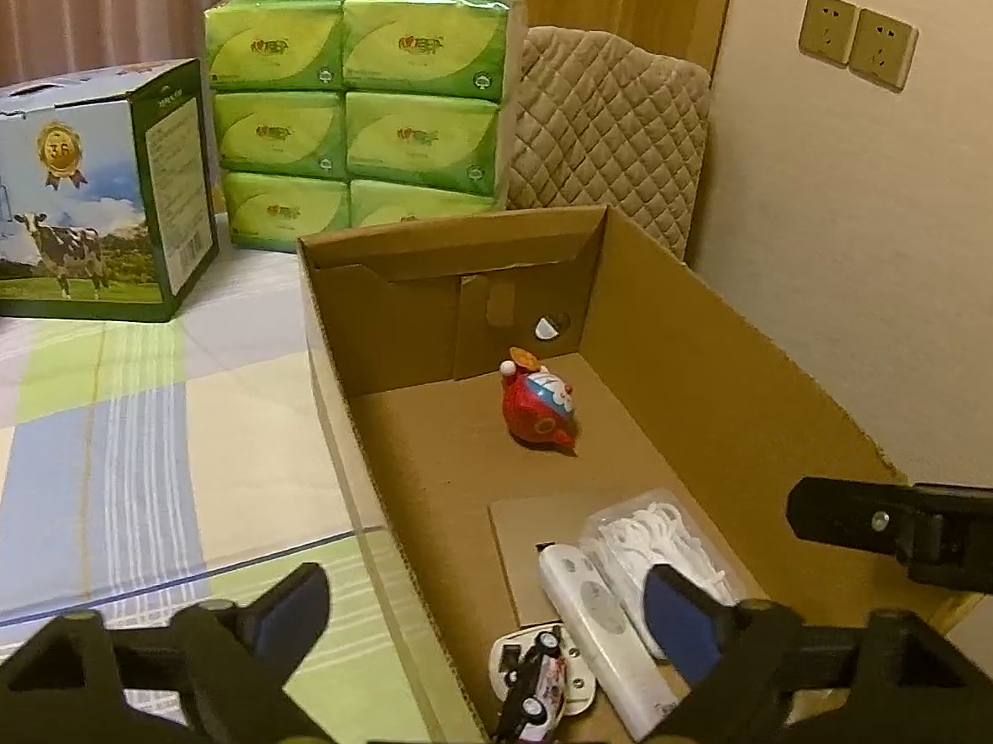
The gripper's maximum opening is 2 centimetres. Is the red figurine too wide to go between the fingers? Answer yes or no.
Yes.
Without touching the camera, which way should the beige switch plate at (884, 41) be moved sideways so that it's centred horizontally in the frame?
left
From the camera's view, to reach the red figurine, which way must the cardboard box at (689, 402) travel horizontally?
left
